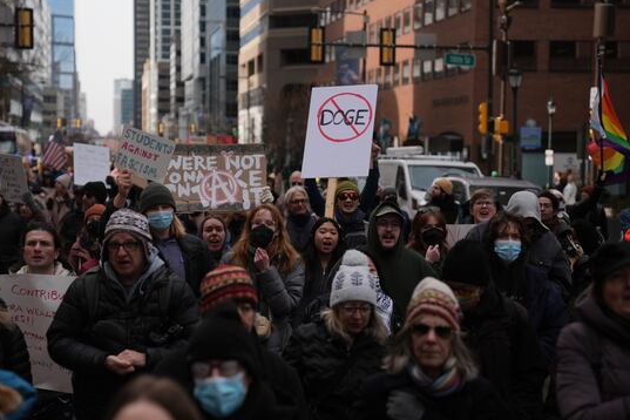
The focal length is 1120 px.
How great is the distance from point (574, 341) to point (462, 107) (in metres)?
52.6

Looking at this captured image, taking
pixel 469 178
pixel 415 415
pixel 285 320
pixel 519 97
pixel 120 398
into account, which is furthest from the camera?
pixel 519 97

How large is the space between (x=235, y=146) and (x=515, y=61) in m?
44.4

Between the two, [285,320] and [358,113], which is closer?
[285,320]

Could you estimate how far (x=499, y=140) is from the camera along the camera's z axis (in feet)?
107

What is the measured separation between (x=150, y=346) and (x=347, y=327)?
1029 mm

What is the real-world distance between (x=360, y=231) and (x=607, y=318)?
5867 millimetres

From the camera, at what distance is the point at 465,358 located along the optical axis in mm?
4459

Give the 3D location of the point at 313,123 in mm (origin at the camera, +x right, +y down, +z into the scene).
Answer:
(-11, -843, 10901)

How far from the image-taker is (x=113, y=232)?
5801mm

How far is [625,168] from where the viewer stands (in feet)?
47.4

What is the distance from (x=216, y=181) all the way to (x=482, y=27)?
43874mm

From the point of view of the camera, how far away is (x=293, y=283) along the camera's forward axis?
7.68m

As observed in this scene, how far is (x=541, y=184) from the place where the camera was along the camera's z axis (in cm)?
5484

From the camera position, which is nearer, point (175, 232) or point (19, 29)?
point (175, 232)

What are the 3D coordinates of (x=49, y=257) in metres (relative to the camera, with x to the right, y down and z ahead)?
(-1.84, 0.33, 7.74)

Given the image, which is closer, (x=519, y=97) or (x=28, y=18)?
(x=28, y=18)

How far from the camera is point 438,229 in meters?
8.78

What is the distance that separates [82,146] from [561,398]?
13002mm

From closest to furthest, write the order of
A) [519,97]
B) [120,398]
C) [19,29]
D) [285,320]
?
1. [120,398]
2. [285,320]
3. [19,29]
4. [519,97]

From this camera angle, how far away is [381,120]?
66.4 m

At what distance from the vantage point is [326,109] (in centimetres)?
1098

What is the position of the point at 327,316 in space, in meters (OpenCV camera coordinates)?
(0.06, 0.52, 5.46)
